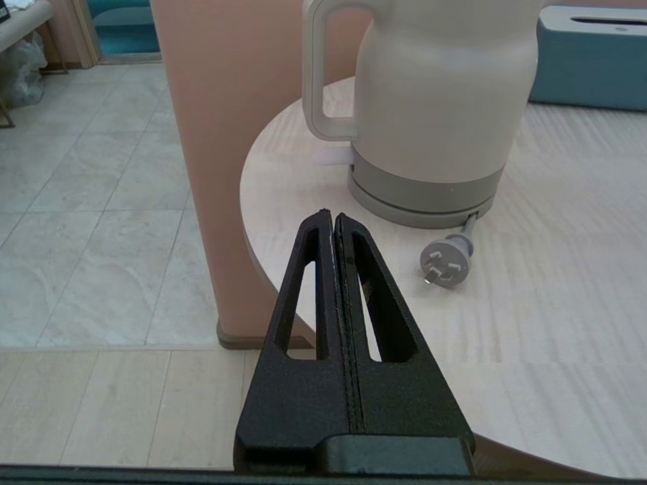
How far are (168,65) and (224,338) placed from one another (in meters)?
0.74

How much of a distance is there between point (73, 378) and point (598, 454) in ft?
3.92

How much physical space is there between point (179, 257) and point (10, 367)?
0.56m

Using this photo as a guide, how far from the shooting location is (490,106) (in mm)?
317

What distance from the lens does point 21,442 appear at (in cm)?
97.7

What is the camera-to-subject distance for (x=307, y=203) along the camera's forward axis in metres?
0.42

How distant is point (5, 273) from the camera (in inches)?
53.52

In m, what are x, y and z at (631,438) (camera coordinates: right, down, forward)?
(0.178, 0.114, 0.264)

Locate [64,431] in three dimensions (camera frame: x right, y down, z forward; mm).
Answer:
(-621, 453, 1000)

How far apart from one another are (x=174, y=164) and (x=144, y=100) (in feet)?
2.32

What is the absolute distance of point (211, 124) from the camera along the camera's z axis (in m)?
0.75

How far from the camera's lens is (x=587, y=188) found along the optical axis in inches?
18.00

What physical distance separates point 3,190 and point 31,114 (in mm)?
665

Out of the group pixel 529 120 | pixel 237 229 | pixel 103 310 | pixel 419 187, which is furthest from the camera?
pixel 103 310

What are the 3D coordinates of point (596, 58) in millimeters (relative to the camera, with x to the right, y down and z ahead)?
(320, -216, 538)

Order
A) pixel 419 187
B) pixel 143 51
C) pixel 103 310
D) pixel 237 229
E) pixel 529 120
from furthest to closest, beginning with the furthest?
pixel 143 51, pixel 103 310, pixel 237 229, pixel 529 120, pixel 419 187

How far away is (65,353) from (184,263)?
17.16 inches

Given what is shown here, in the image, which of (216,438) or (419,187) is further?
(216,438)

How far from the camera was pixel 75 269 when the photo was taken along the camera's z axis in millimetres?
1381

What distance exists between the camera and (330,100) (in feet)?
1.92

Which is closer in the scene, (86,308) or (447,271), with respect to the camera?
(447,271)

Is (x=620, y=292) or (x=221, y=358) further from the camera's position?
(x=221, y=358)

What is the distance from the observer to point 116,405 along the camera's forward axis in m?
1.05
